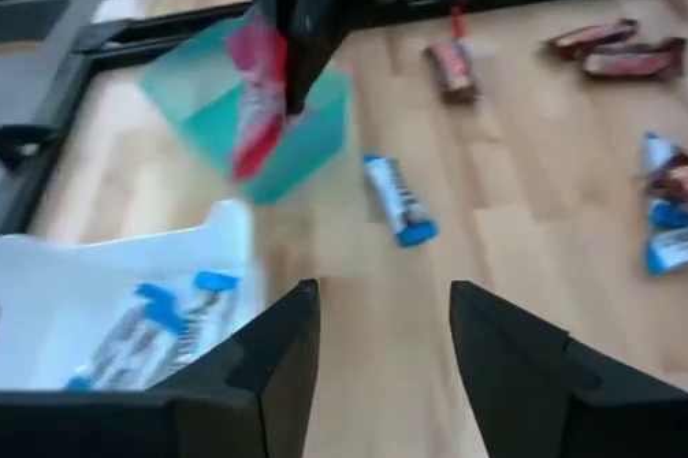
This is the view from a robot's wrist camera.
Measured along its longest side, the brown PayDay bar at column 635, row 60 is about 9.1 cm.
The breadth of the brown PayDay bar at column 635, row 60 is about 3.2 cm.
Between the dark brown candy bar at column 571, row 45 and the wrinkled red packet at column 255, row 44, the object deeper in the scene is the dark brown candy bar.
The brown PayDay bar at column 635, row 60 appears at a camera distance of 41.2 cm.
